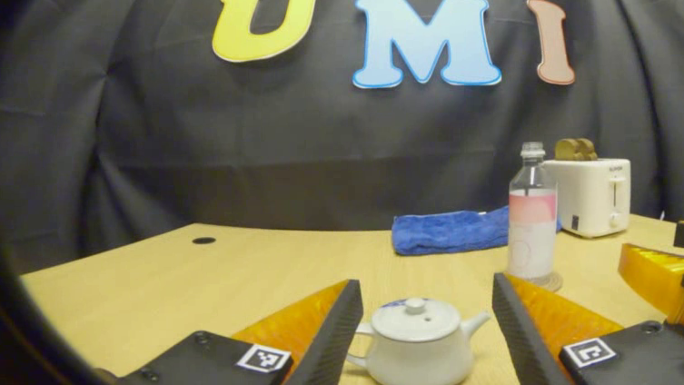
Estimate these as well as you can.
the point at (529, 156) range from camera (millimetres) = 293
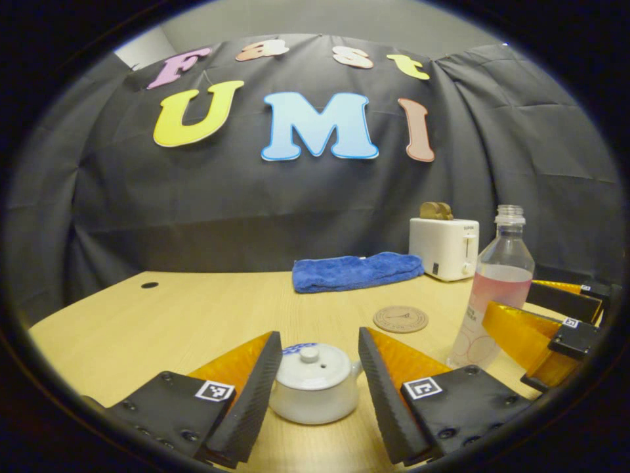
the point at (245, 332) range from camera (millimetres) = 279
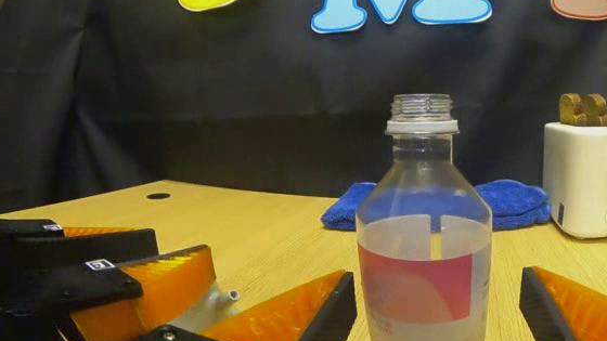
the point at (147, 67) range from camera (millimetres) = 882
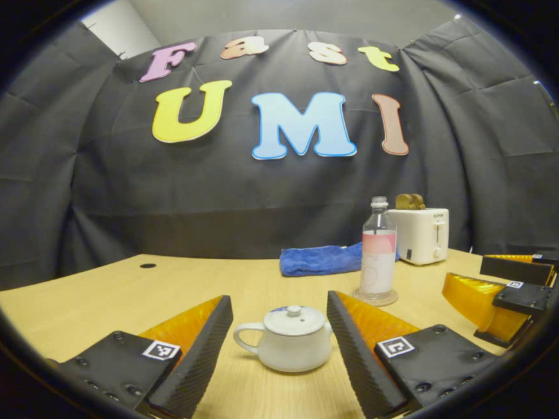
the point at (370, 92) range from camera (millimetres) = 744
